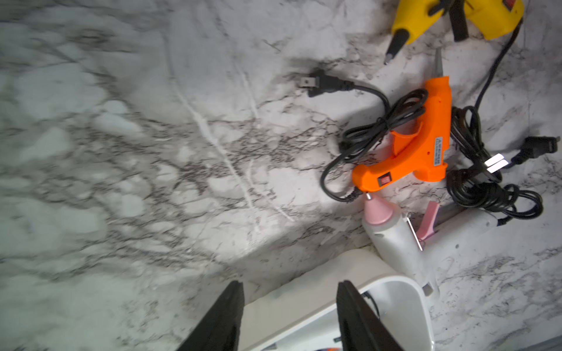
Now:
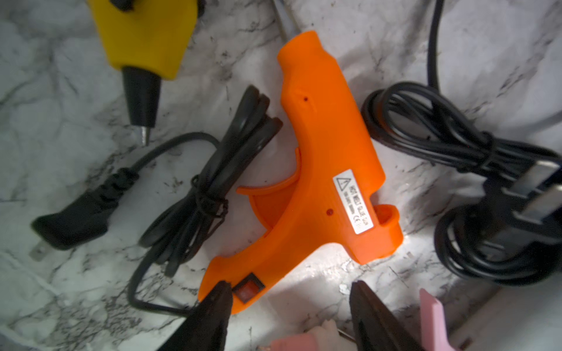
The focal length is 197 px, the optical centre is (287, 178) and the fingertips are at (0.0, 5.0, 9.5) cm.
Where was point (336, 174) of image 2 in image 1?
[437, 136]
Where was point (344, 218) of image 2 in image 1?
[432, 157]
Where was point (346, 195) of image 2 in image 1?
[436, 147]
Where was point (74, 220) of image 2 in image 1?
[324, 84]
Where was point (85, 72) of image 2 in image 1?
[355, 10]
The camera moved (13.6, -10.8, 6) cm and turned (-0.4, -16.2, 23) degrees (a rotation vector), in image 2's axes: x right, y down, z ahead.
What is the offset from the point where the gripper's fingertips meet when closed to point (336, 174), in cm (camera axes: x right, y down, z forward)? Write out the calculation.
Match in image 1: (437, 136)
Lens distortion: small
Without the rotation = (437, 136) rotated by (0.4, 16.2, -23) degrees = (509, 36)
Shift in x = 509 - 336 = 173 px
Pixels from centre = 509 - 287 = 222 px
Depth = (focal length * move right - pixels from centre * move ahead) / shift = (197 * 13.6 - 222 * 6) / 173 = (2679.2 - 1332) / 173 = 1347.2 / 173 = 7.8 cm
Right of the camera = (x - centre x) * depth / focal length = (336 - 287) * 7.8 / 197 = 1.9 cm
Down from the camera = (y - centre y) * depth / focal length = (174 - 178) * 7.8 / 197 = -0.2 cm
Offset = (right, down, depth) - fingertips = (1.9, -0.2, 7.8) - (0.0, 5.0, 9.5) = (1.9, -5.2, -1.7) cm
Between the fingers? no
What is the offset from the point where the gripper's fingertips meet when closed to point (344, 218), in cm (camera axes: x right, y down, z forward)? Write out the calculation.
Match in image 1: (432, 157)
Lens distortion: small
Without the rotation = (432, 157) rotated by (0.4, 16.2, -23) degrees = (513, 64)
Shift in x = 513 - 344 = 169 px
Pixels from centre = 513 - 287 = 226 px
Depth = (focal length * move right - pixels from centre * move ahead) / shift = (197 * 13.6 - 226 * 6) / 169 = (2679.2 - 1356) / 169 = 1323.2 / 169 = 7.8 cm
Right of the camera = (x - centre x) * depth / focal length = (344 - 287) * 7.8 / 197 = 2.3 cm
Down from the camera = (y - centre y) * depth / focal length = (218 - 178) * 7.8 / 197 = 1.6 cm
Offset = (right, down, depth) - fingertips = (2.3, 1.6, 7.8) - (0.0, 5.0, 9.5) = (2.3, -3.4, -1.7) cm
Between the fingers? no
